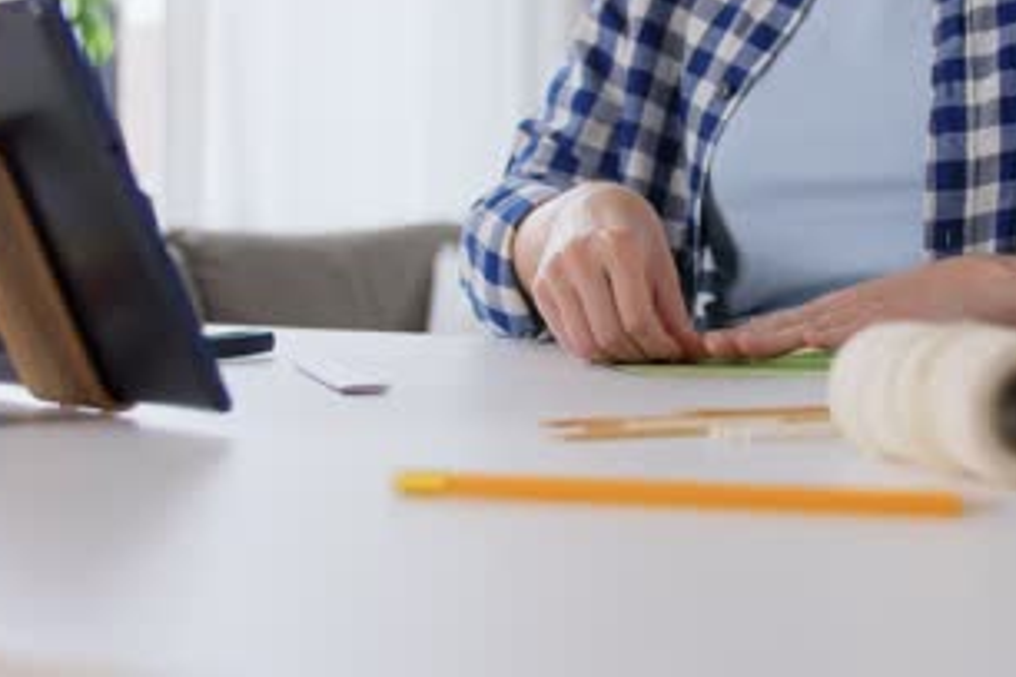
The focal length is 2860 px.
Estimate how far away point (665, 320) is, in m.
1.299
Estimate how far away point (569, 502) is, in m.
0.890
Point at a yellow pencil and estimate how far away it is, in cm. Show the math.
Position in the image: (682, 492)
Endpoints: (396, 479), (961, 506)
Span in pixels = √((961 − 396)² + (506 − 479)²) = 566 px
Real span ≈ 17.5 cm
Distance from the camera = focal length × real span / span in pixels = 2860 × 17.5 / 566 = 88.4 cm
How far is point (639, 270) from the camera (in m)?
1.302
